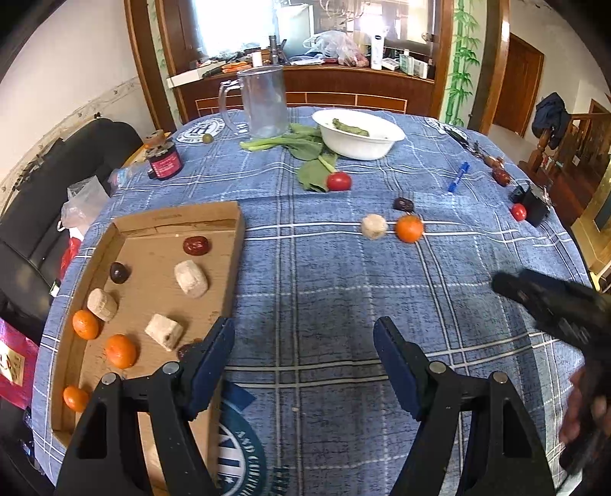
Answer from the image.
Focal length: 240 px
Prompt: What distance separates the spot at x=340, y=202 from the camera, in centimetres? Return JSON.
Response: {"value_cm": 27.9}

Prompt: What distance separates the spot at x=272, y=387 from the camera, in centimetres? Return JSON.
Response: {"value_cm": 16.4}

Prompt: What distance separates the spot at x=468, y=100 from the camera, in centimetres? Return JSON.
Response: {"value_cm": 69.5}

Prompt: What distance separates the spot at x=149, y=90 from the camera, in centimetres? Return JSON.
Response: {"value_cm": 86.8}

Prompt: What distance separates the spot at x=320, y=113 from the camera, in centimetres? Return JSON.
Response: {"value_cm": 34.9}

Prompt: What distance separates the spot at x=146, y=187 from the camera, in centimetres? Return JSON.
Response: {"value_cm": 34.0}

